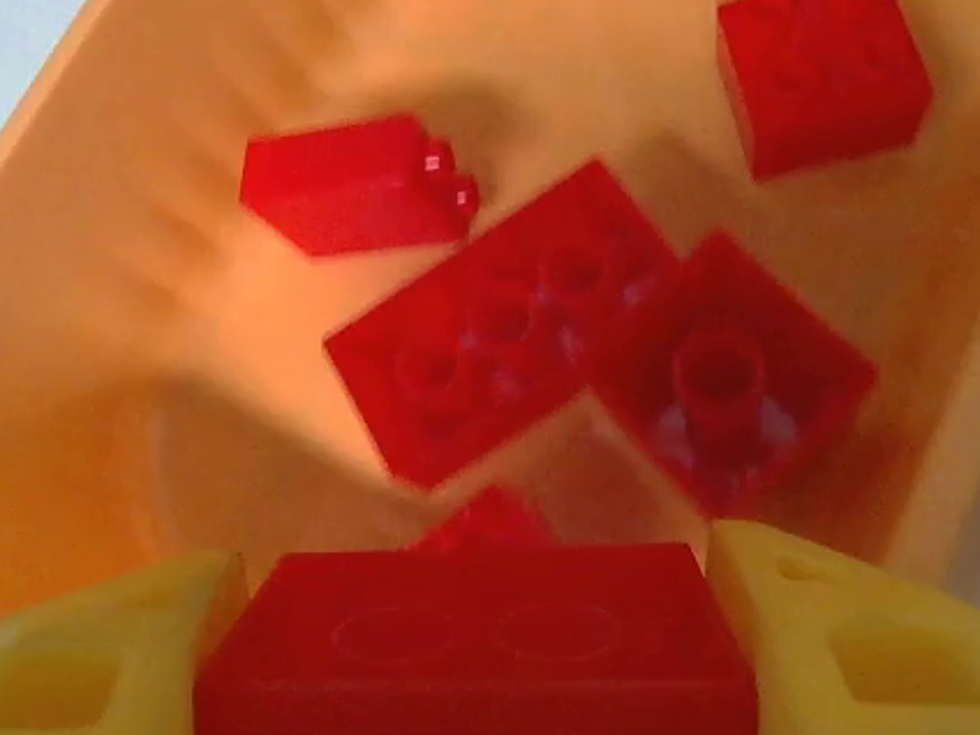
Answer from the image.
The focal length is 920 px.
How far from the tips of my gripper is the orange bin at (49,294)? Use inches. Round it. 5 in
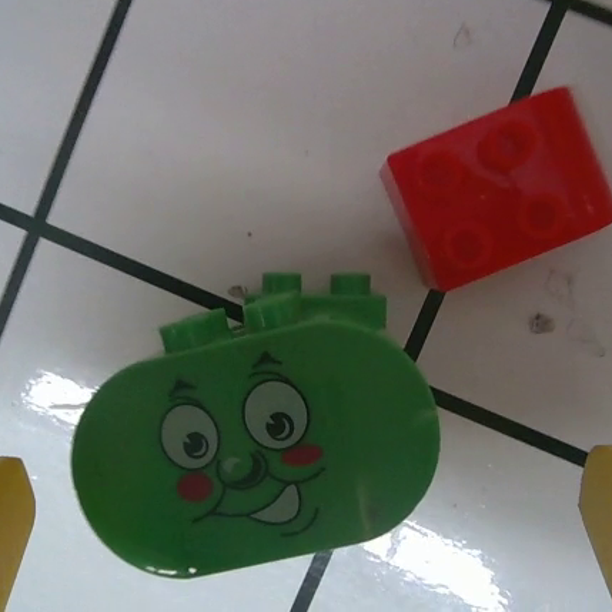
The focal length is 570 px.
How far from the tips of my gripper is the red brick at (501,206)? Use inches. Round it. 3 in
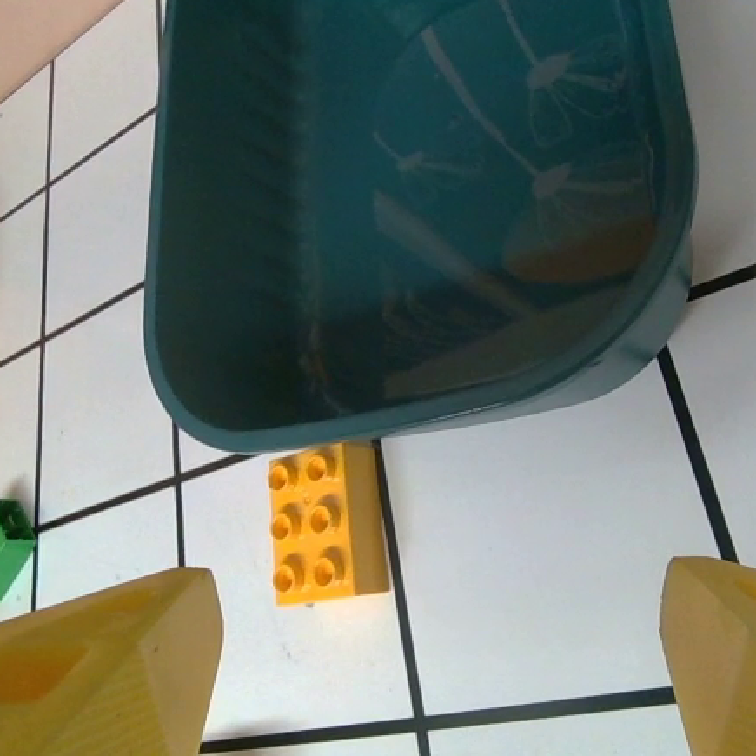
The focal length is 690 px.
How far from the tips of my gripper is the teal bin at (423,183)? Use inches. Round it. 7 in
